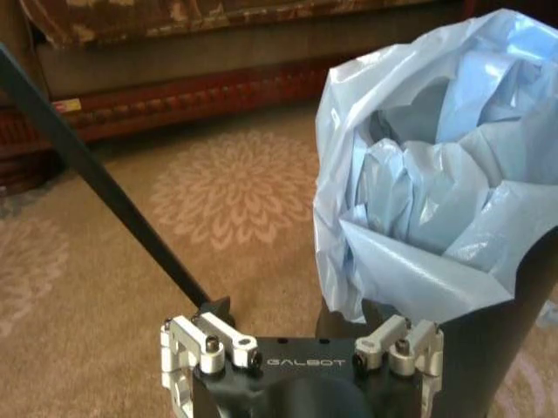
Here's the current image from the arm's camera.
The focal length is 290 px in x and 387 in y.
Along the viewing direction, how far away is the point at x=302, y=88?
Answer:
The point at x=302, y=88 lies at roughly 88.7 centimetres from the camera.
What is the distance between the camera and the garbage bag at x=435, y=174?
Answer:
Relative to the camera, the garbage bag at x=435, y=174 sits at a depth of 19.4 centimetres.
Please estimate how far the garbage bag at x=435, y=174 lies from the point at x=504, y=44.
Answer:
In the real scene, the garbage bag at x=435, y=174 and the point at x=504, y=44 are separated by 19.0 centimetres, point to point.
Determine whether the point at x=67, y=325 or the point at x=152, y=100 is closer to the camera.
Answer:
When the point at x=67, y=325 and the point at x=152, y=100 are compared by distance to the camera, the closer is the point at x=67, y=325.
